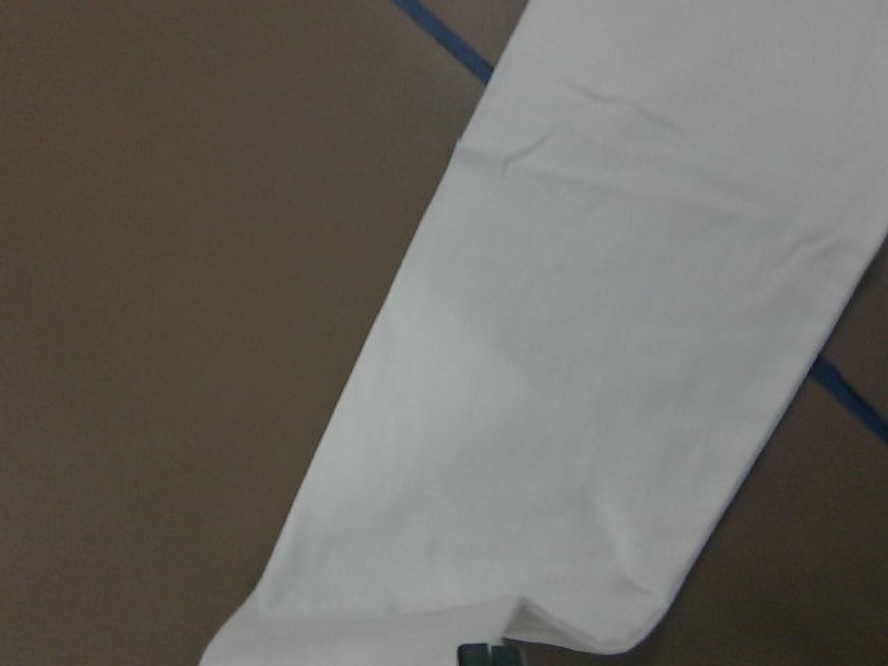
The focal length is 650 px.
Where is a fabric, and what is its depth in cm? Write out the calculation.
Position in the image: (655, 222)
Opposite edges: (403, 263), (764, 441)
Apparent size = sqrt((764 - 403)^2 + (441 - 263)^2) = 402 px
Physical size: about 17.0 cm
Distance = focal length * physical size / apparent size = 650 * 17.0 / 402 = 27.5 cm
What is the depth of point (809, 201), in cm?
28.3
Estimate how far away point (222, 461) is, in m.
0.279
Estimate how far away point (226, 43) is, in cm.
35.7
